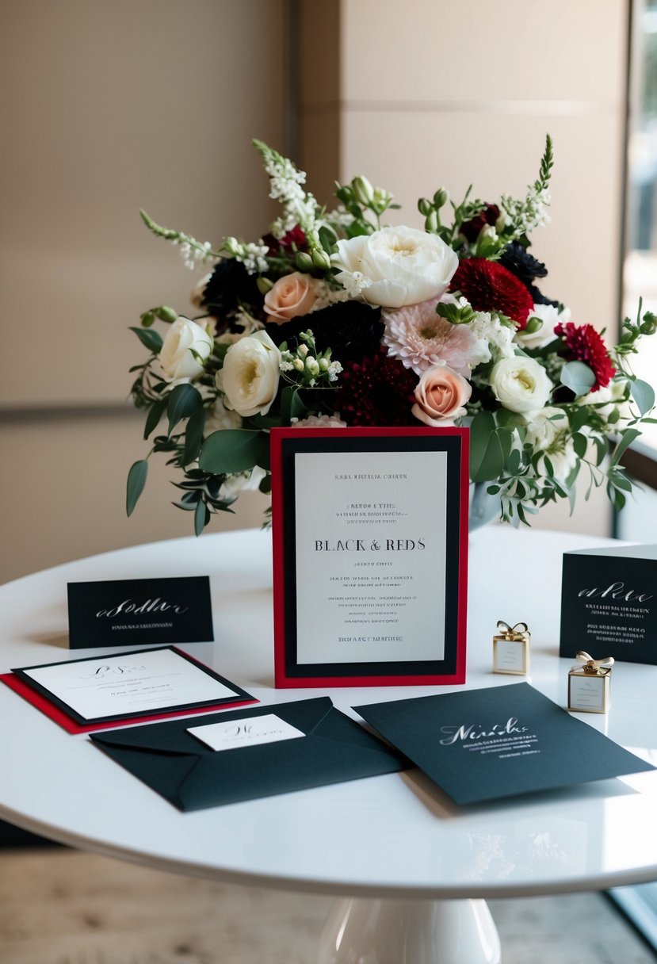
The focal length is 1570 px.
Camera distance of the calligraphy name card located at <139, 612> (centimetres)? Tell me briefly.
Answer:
Its depth is about 112.2 cm.
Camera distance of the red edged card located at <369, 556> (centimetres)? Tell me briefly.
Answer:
Its depth is about 103.5 cm.
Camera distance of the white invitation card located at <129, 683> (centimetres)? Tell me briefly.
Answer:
Its depth is about 103.7 cm.
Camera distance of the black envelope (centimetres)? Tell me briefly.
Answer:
Its depth is about 92.3 cm.
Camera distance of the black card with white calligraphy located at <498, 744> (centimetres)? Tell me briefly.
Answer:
Its depth is about 94.1 cm.
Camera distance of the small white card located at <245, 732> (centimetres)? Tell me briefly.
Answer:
Its depth is about 96.2 cm.
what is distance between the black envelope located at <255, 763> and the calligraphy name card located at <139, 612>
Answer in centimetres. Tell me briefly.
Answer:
The distance is about 23.1 cm.
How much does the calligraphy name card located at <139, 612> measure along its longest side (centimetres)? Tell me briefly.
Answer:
around 10.2 cm
